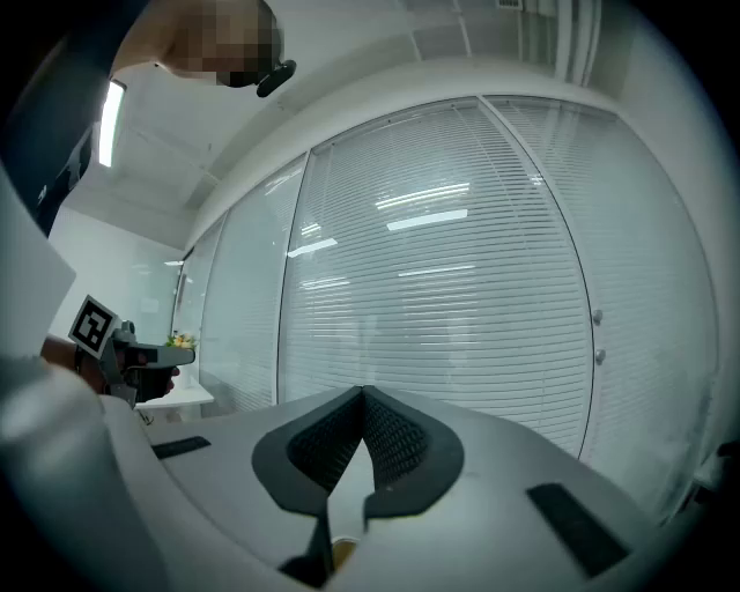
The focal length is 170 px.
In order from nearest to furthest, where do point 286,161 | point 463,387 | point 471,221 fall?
point 463,387 → point 471,221 → point 286,161

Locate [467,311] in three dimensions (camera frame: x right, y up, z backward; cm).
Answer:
(25.1, -4.4, -42.1)

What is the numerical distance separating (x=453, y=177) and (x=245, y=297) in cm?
107.4

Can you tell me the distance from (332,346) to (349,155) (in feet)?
2.874

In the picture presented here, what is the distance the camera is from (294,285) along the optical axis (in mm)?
678

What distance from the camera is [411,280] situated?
0.496m

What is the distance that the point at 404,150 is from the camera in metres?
0.607

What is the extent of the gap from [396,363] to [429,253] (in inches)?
12.99

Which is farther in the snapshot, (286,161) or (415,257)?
(286,161)

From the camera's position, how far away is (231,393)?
2.445 ft

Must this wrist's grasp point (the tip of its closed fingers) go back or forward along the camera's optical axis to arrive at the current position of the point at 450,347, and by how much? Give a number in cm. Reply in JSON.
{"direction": "forward", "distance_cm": 31.4}

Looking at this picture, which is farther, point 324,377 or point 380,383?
point 324,377

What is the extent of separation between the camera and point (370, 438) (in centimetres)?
8.8

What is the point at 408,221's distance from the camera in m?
0.537

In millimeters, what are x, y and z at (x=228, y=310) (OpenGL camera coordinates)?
(-849, -94, -865)

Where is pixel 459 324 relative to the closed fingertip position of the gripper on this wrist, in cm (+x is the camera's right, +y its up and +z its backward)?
(23.6, -2.4, -31.6)

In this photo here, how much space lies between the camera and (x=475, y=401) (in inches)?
14.41

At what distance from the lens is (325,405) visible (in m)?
0.076

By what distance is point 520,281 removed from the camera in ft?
1.237

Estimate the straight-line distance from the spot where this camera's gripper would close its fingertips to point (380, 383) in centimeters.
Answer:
42.0

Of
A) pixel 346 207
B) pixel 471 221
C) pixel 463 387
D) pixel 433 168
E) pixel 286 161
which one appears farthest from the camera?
pixel 286 161

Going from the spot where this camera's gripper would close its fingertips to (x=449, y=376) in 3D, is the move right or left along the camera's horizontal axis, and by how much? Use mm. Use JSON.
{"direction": "right", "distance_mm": 208}

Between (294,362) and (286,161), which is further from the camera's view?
(286,161)

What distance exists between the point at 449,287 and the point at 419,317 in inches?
4.58

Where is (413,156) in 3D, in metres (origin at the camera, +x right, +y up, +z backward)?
(0.168, 0.554, -0.583)

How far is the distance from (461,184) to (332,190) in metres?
0.538

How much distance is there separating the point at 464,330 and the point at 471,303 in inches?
2.83
